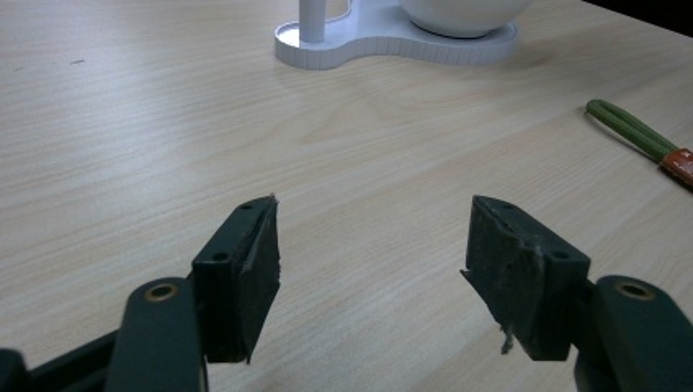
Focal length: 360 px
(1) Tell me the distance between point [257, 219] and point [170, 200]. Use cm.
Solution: 9.7 centimetres.
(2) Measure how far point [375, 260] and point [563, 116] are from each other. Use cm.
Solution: 20.2 centimetres.
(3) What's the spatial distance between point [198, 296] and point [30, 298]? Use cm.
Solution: 10.2 centimetres.
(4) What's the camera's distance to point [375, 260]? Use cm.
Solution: 15.2 centimetres.
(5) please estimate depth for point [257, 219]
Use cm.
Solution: 8.6 centimetres.
